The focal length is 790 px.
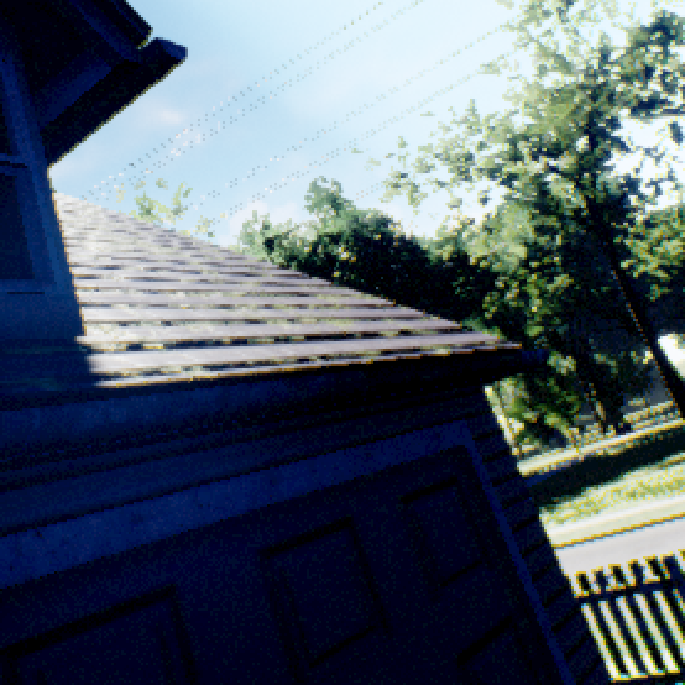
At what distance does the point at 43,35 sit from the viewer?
4.27 metres

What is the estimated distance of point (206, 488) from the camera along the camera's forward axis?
3994 millimetres

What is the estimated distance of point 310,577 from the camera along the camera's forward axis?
4.48 meters

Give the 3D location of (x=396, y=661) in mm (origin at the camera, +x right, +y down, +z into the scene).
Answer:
(233, 1642, 4835)

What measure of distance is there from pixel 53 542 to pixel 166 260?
417cm

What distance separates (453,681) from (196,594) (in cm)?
204

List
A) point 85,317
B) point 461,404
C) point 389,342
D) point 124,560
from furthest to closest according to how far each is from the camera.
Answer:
1. point 461,404
2. point 389,342
3. point 85,317
4. point 124,560

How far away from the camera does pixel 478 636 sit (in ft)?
18.5

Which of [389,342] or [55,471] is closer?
[55,471]

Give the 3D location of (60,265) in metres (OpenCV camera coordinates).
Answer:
(-1.46, -0.39, 3.94)

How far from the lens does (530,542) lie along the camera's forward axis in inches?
262

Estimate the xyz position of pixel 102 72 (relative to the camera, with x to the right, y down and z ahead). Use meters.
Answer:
(-1.39, -1.55, 4.24)

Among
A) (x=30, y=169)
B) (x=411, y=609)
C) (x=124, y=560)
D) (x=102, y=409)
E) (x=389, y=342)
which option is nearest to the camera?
(x=102, y=409)

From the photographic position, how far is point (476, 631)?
562 centimetres

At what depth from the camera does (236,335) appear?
4885 millimetres

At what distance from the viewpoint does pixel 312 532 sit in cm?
463

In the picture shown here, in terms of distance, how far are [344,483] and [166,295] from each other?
1720 mm

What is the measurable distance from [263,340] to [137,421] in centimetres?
182

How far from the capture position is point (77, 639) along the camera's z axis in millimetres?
3212

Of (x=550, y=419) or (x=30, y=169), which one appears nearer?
(x=30, y=169)

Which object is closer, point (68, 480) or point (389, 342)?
point (68, 480)

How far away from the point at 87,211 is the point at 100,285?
451cm

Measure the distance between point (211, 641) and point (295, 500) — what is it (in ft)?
3.26
